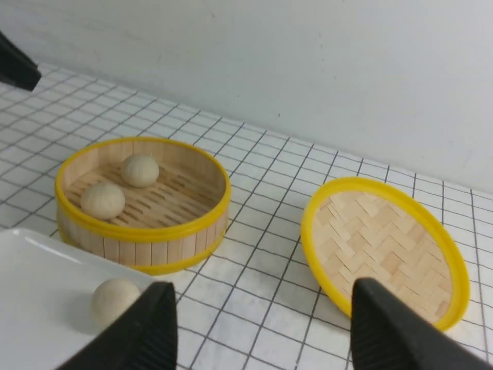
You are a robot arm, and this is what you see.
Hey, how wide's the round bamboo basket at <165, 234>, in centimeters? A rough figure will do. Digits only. 22
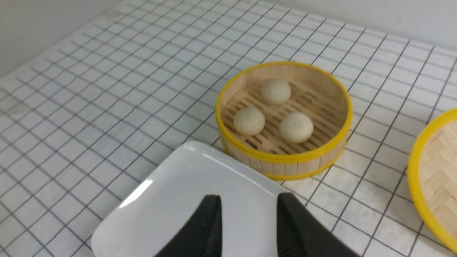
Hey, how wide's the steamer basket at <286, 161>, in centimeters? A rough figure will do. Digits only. 20
